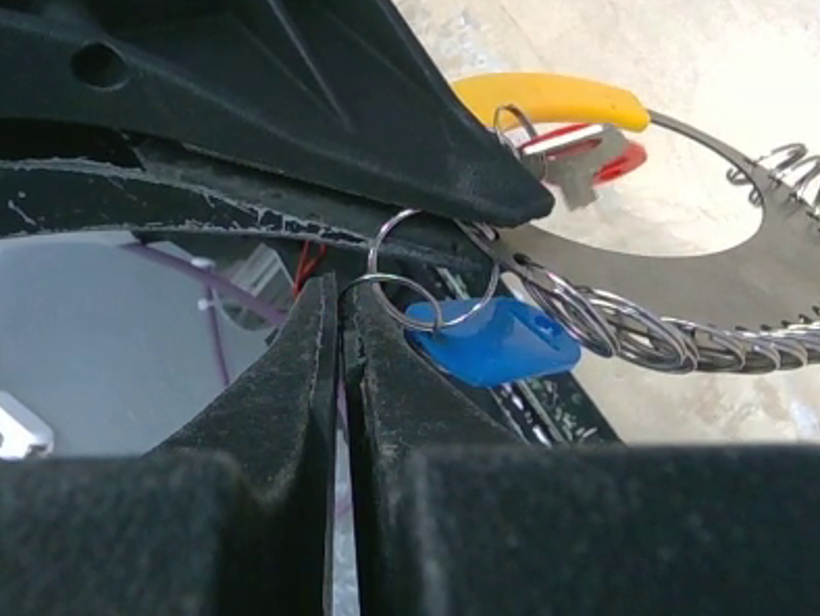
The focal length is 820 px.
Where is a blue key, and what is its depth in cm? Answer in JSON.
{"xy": [490, 340], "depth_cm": 14.6}
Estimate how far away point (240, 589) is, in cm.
4.2
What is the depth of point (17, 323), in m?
0.780
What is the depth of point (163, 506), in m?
0.033
